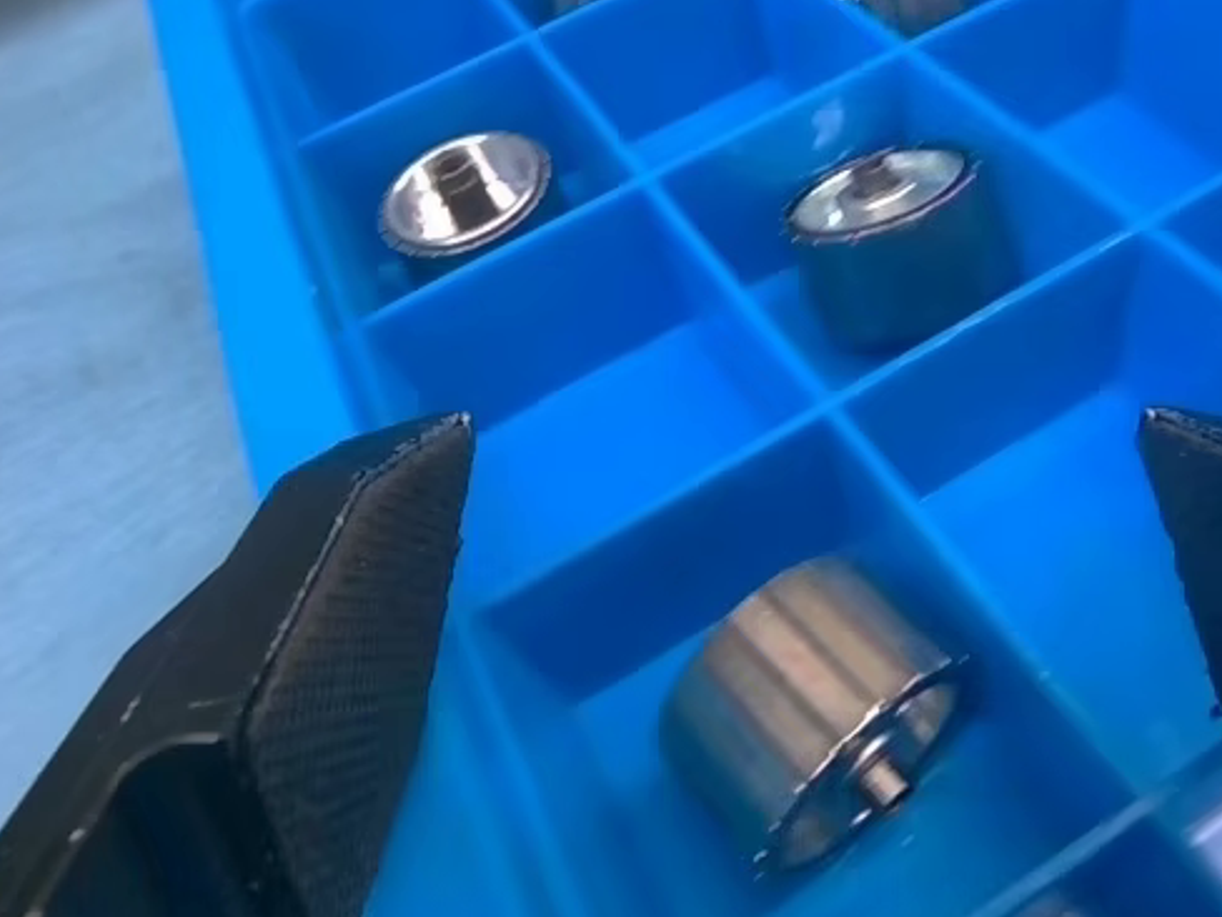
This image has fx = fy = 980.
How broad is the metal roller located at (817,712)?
3.1 cm

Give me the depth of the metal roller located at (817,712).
11.0 cm

